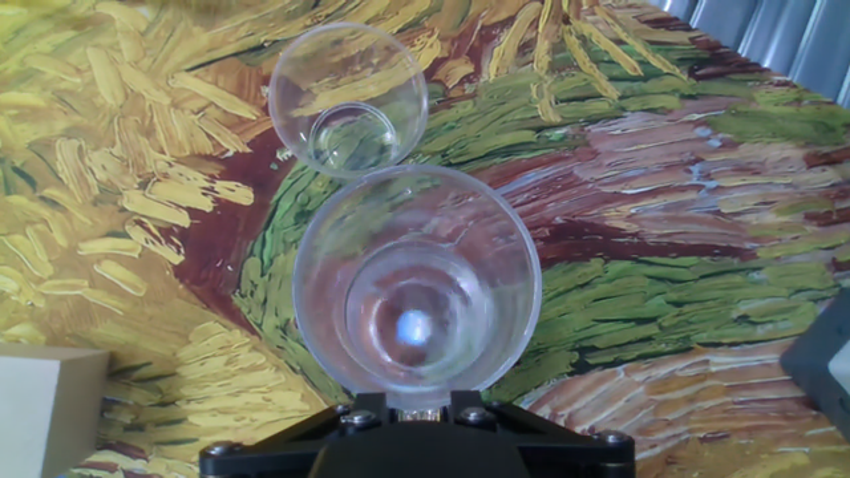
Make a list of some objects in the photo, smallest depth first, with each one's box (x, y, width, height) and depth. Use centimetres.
white box: [0, 344, 109, 134]; 28.5 cm
corrugated metal panel: [738, 0, 77, 74]; 41.9 cm
corrugated metal panel: [790, 0, 60, 98]; 42.1 cm

